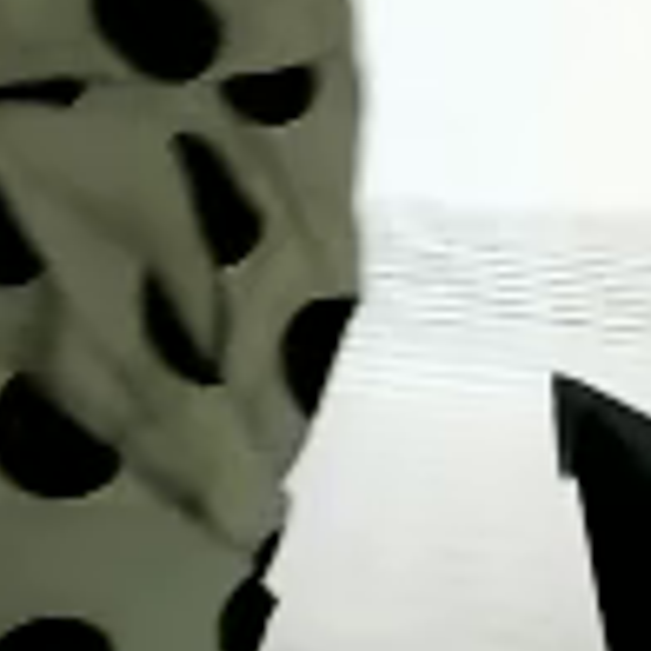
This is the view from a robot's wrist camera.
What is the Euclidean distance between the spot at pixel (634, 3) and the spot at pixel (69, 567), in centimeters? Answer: 19.4
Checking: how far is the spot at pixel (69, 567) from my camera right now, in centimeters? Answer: 33.7
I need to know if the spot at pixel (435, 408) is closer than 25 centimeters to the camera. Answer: Nope
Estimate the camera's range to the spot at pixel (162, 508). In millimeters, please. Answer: 342
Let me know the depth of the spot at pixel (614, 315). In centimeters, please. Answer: 40.4
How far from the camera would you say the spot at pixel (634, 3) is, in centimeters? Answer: 39.7
